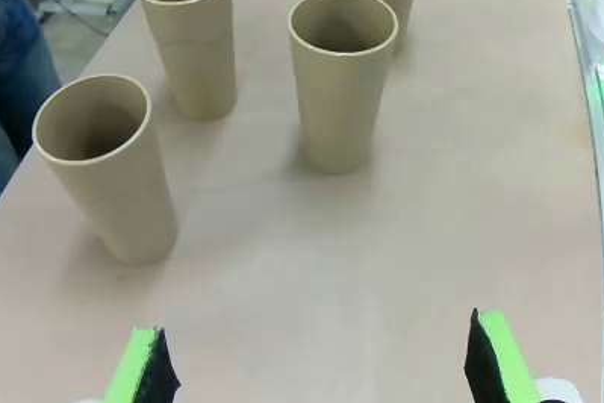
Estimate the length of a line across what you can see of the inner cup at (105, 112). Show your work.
Physical size ~ 8.7 cm
Edge pixels: (35, 139), (147, 97)
Size in pixels = sqrt((147 - 35)**2 + (139 - 97)**2) = 120 px
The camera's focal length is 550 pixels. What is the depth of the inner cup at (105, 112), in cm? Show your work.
Depth = focal length * physical size / size in pixels = 550 * 8.7 / 120 = 39.9 cm
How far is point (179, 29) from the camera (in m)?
0.477
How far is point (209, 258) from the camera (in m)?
0.481
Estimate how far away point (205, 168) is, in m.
0.545
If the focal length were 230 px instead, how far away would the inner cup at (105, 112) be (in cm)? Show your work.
Depth = focal length * physical size / size in pixels = 230 * 8.7 / 120 = 16.7 cm
